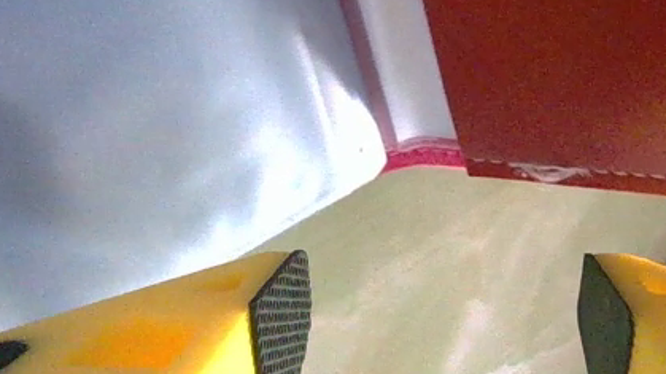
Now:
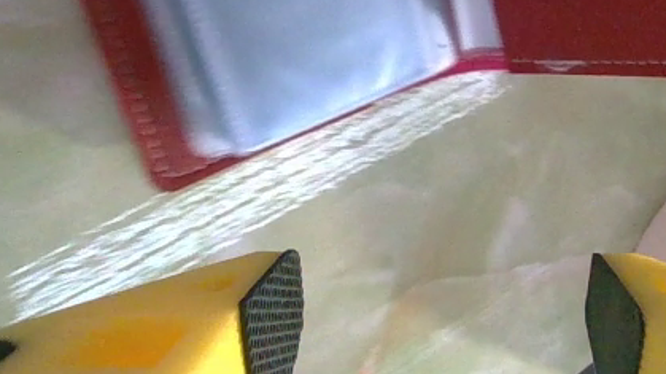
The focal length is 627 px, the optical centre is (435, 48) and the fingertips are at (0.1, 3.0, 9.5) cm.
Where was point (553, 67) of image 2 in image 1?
[537, 174]
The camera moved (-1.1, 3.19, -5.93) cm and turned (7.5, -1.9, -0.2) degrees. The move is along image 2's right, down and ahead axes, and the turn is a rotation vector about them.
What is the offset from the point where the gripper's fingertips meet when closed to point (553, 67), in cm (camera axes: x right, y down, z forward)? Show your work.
In image 1: (537, 174)
Lens distortion: small
With the camera's turn undone = (537, 174) rotated by (-7.5, 1.9, 0.2) degrees = (562, 264)
Disparity in y = 264 - 67 = 197 px
Pixels from centre = 264 - 48 = 216 px
Depth = (focal length · move down - pixels from centre · move ahead) / disparity = (627 · 3.19 - 216 · (-5.93)) / 197 = (2000.13 - (-1280.88)) / 197 = 3281.01 / 197 = 16.7 cm
Right of the camera = (x - centre x) · depth / focal length = (553 - 435) · 16.7 / 627 = 3.1 cm
Down from the camera = (y - centre y) · depth / focal length = (67 - 48) · 16.7 / 627 = 0.5 cm
Offset = (right, down, depth) - fingertips = (3.1, 0.5, 16.7) - (0.1, 3.0, 9.5) = (3.0, -2.5, 7.2) cm
Would closing now pinch that exact spot? no
